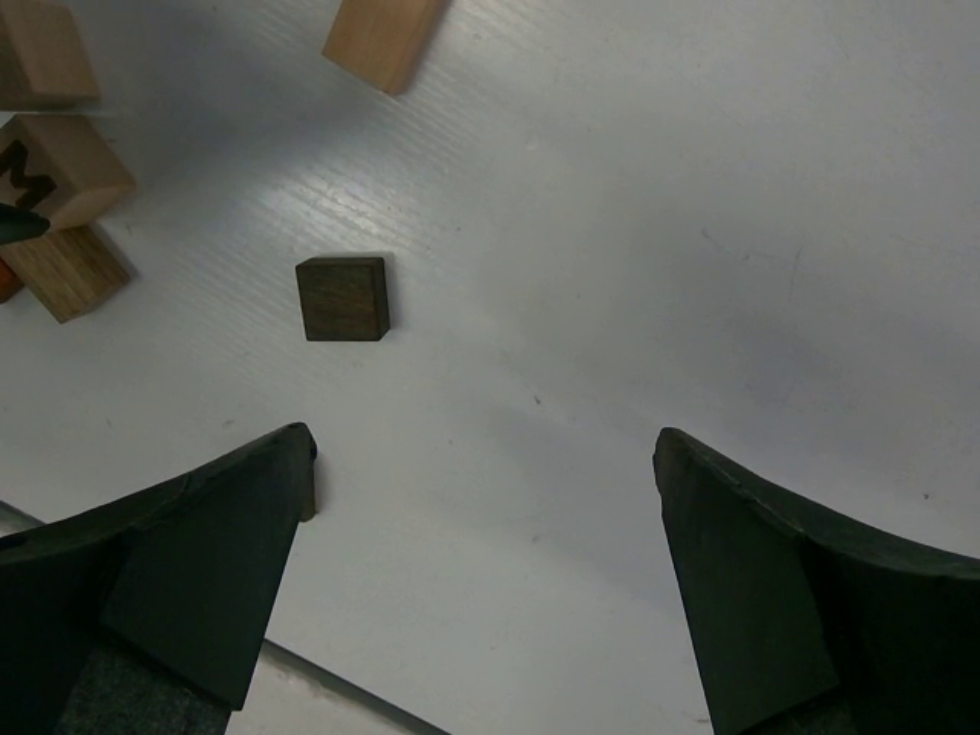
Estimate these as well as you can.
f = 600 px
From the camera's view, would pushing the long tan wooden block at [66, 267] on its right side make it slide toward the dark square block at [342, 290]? no
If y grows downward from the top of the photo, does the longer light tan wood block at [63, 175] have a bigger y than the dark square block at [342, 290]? no
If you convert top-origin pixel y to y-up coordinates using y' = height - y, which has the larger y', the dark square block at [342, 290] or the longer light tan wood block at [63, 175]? the longer light tan wood block
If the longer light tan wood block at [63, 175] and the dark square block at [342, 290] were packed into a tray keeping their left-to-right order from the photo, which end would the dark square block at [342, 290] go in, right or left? right
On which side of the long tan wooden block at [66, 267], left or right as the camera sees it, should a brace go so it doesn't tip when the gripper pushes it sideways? left
